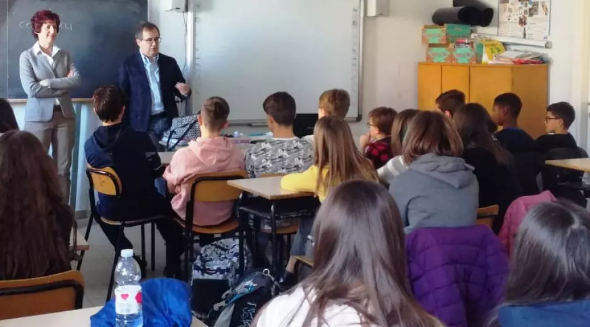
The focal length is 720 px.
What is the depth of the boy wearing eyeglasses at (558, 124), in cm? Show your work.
Opposite edges: (556, 102), (556, 148)
Actual size ≈ 33.4 cm
Apparent size = 148 − 102 = 46 px
Depth = focal length × actual size ÷ apparent size = 720 × 33.4 ÷ 46 = 522.8 cm
